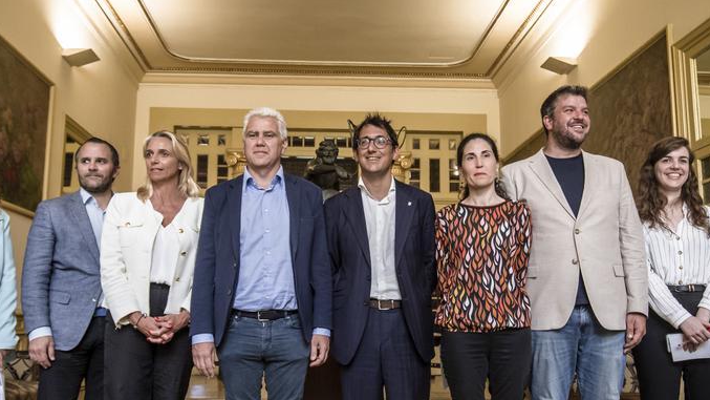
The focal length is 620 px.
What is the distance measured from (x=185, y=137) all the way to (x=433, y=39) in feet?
14.0

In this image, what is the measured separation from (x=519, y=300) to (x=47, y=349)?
73.6 inches

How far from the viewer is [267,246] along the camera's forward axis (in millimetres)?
2390

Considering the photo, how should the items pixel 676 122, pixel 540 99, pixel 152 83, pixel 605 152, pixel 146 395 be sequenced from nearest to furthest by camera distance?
pixel 146 395 < pixel 676 122 < pixel 605 152 < pixel 540 99 < pixel 152 83

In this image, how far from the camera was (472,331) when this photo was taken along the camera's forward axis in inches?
91.9

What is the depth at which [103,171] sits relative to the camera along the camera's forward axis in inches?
104

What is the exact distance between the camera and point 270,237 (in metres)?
2.40

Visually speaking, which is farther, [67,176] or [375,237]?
[67,176]

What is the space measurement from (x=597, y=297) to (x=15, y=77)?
559 cm

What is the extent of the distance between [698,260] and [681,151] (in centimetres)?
46

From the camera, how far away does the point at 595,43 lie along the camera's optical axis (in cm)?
701

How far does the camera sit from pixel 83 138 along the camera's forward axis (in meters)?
7.74

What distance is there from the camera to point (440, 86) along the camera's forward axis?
10.3 m

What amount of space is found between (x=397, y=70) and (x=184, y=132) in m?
3.62

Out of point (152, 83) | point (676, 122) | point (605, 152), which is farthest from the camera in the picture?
point (152, 83)

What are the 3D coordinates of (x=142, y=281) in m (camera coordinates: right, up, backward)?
(-0.84, -0.32, -2.38)

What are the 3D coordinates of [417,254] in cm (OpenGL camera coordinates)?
(25, -22, -248)

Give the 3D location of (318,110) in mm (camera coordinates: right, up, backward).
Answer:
(-608, 1425, -10025)

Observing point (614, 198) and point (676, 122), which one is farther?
point (676, 122)

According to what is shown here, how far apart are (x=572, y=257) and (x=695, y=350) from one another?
0.60 metres

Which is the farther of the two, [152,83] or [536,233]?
[152,83]

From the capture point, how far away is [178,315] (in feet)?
7.82

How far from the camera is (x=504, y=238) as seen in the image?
240 cm
